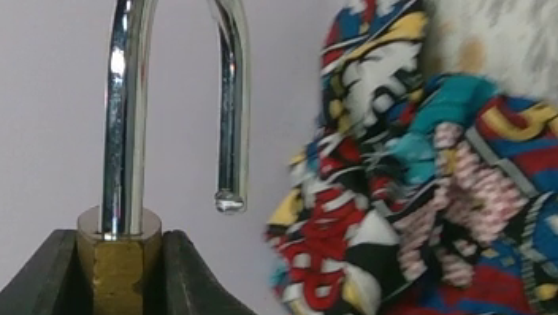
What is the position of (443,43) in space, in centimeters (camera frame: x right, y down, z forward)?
(11.4, -8.2, 52.6)

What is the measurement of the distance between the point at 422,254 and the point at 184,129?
0.30m

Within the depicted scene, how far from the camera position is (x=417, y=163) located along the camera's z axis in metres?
0.46

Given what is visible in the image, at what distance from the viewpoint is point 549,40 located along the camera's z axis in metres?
0.43

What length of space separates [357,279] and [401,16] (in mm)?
221

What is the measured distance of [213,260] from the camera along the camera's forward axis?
0.65 m

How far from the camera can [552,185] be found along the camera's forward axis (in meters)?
0.38

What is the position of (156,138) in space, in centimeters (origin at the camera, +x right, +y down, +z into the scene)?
(-11.6, -1.8, 63.3)

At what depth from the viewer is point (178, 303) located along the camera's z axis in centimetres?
9.9

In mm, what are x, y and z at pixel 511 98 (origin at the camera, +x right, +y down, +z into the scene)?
(131, -34, 435)

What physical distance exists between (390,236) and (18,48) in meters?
0.38

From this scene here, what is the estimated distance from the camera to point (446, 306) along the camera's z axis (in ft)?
1.35

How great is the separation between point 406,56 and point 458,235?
137 mm

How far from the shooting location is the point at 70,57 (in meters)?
0.61

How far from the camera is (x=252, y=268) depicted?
25.94 inches

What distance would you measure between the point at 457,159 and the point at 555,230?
76 mm

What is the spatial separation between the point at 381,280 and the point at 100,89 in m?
0.34

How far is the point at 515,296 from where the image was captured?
0.39 m
